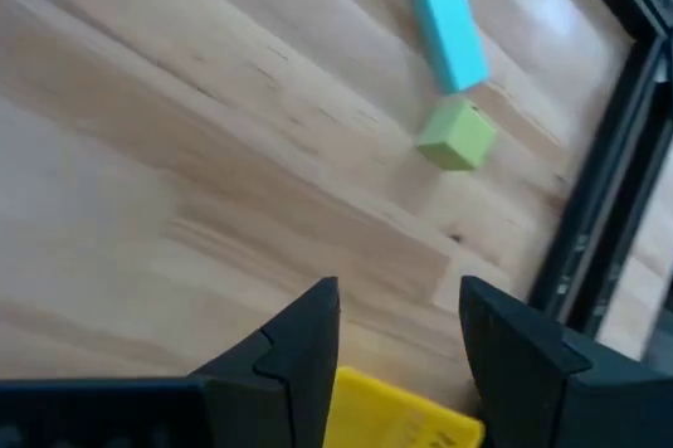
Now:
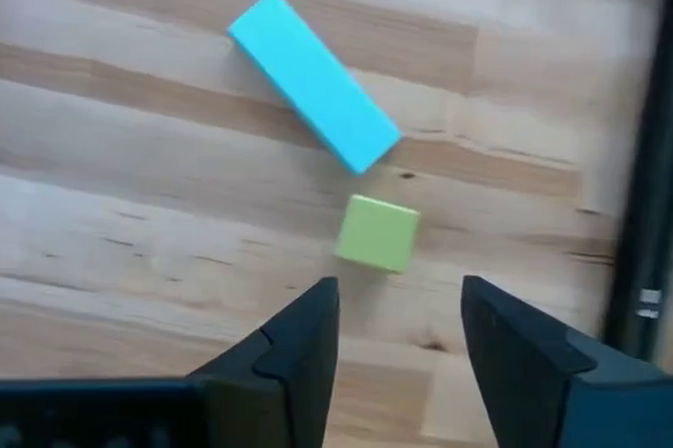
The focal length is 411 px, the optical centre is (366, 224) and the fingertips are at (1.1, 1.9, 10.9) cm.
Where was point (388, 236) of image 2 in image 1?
[473, 141]
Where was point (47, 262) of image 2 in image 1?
[191, 61]
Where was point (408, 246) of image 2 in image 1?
[482, 151]
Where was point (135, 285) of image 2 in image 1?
[261, 113]
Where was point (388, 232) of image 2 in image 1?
[475, 138]
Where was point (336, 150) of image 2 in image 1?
[450, 65]
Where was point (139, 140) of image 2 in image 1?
out of view
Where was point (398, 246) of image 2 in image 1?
[477, 149]
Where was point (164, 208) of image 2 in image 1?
[304, 57]
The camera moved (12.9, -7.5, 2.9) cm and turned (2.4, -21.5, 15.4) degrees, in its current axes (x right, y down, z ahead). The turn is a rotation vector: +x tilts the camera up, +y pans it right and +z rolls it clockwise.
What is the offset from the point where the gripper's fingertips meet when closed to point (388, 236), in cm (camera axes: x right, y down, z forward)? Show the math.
In image 1: (473, 141)
Lens distortion: small
Without the rotation = (473, 141) rotated by (-2.4, 21.5, -15.4) degrees = (630, 93)
Disparity in x = 630 - 388 = 242 px
Pixels from centre = 630 - 366 = 264 px
Depth = (focal length · move right - pixels from centre · move ahead) / disparity = (411 · 12.9 - 264 · 2.9) / 242 = (5301.9 - 765.6) / 242 = 4536.3 / 242 = 18.7 cm
Right of the camera = (x - centre x) · depth / focal length = (388 - 366) · 18.7 / 411 = 1.0 cm
Down from the camera = (y - centre y) · depth / focal length = (236 - 224) · 18.7 / 411 = 0.5 cm
From the fingertips = (right, down, depth) - fingertips = (1.0, 0.5, 18.7) - (1.1, 1.9, 10.9) = (-0.1, -1.4, 7.8) cm
Between the fingers? no
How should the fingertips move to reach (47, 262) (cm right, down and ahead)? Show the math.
In image 1: (191, 61)
Lens distortion: small
Without the rotation = (191, 61) rotated by (-2.4, 21.5, -15.4) degrees = (324, 122)
Disparity in x = 324 - 47 = 277 px
Pixels from centre = 324 - 366 = -42 px
Depth = (focal length · move right - pixels from centre · move ahead) / disparity = (411 · 12.9 - (-42) · 2.9) / 277 = (5301.9 - (-121.8)) / 277 = 5423.7 / 277 = 19.6 cm
Right of the camera ≈ -15.5 cm
Down from the camera ≈ 1.8 cm
From the fingertips = (right, down, depth) - fingertips = (-15.5, 1.8, 19.6) - (1.1, 1.9, 10.9) = (-16.6, -0.1, 8.7) cm
Between the fingers? no
